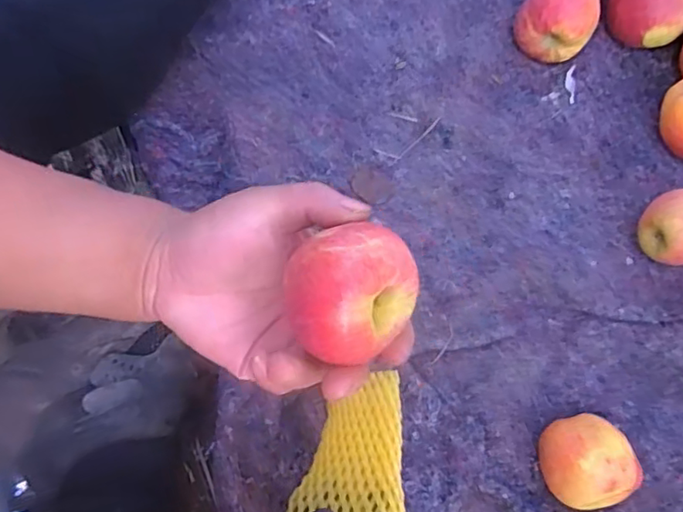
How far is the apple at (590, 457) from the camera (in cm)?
47.1
